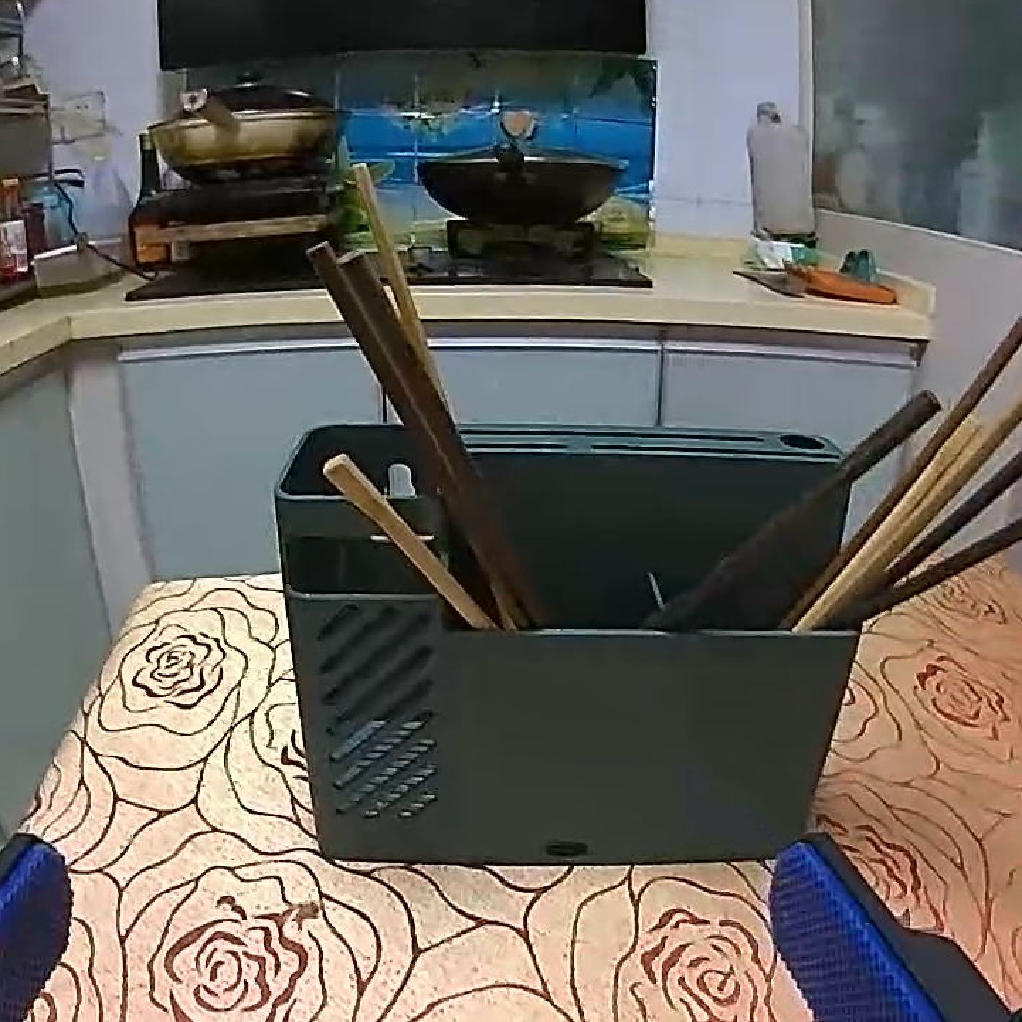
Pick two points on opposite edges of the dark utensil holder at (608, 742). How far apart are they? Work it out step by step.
Actual size ≈ 17.2 cm
Opposite edges: (566, 430), (566, 861)
Size in pixels = 861 - 430 = 431 px
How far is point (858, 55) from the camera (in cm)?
109.8
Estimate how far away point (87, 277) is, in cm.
130.6
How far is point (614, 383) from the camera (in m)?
1.097
